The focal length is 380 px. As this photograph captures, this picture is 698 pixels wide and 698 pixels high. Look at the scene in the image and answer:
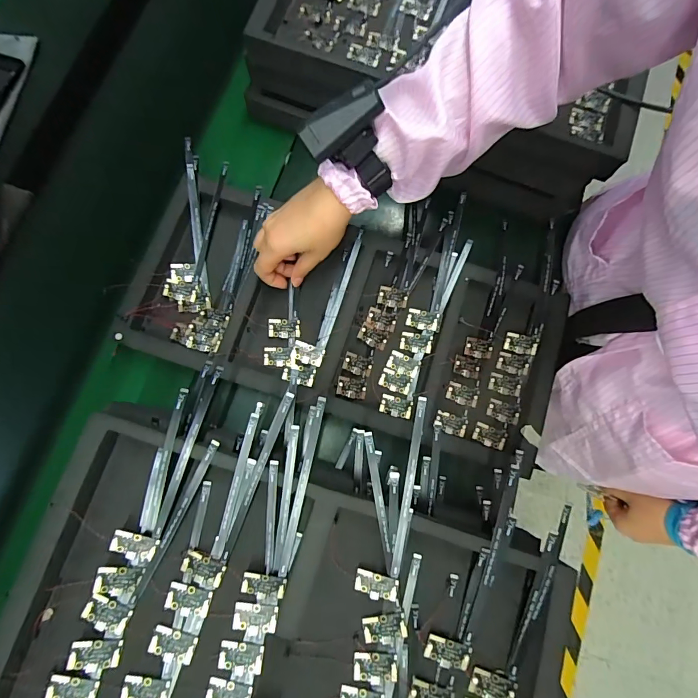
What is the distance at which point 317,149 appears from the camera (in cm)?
31.2

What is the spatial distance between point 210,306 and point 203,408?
0.520 feet

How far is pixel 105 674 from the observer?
12.33 inches

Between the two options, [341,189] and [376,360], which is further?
[376,360]

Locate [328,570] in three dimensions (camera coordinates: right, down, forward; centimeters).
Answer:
(-1.7, 19.2, 32.7)

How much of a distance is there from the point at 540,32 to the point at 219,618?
51.6cm

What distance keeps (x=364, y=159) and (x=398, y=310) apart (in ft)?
0.592

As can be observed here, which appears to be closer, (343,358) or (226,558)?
(226,558)

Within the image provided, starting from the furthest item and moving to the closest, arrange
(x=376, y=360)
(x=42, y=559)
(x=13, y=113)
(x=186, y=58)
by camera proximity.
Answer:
(x=186, y=58), (x=13, y=113), (x=376, y=360), (x=42, y=559)

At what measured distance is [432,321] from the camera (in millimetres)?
447

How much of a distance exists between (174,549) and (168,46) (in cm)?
71.5

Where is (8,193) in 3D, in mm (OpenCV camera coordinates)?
(-440, -201, 488)

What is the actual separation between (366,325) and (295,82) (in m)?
0.304

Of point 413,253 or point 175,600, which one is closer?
point 175,600

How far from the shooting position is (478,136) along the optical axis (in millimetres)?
321

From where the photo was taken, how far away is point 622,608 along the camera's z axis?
1.086m

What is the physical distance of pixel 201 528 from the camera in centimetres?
33.5

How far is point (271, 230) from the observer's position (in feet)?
1.244

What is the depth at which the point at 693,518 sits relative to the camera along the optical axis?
38.4 centimetres

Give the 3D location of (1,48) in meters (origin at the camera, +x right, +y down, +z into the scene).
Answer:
(-0.493, -0.427, 0.536)

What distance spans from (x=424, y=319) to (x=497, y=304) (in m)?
0.089

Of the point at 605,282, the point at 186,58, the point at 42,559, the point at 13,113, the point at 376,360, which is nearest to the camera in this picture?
the point at 42,559

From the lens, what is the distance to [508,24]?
0.889 feet
